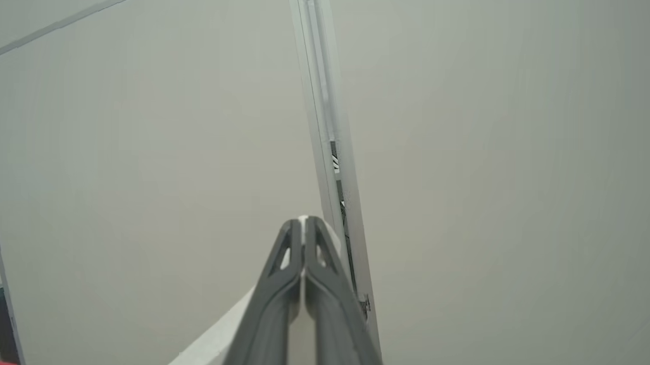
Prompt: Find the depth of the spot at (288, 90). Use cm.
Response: 65.3

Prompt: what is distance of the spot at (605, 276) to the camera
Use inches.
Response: 20.9

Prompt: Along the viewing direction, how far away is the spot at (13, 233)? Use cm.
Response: 81.3

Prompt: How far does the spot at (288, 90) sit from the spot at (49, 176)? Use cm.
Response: 71.1

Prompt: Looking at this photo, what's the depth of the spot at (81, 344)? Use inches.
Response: 29.4

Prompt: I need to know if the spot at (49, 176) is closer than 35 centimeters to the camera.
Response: No

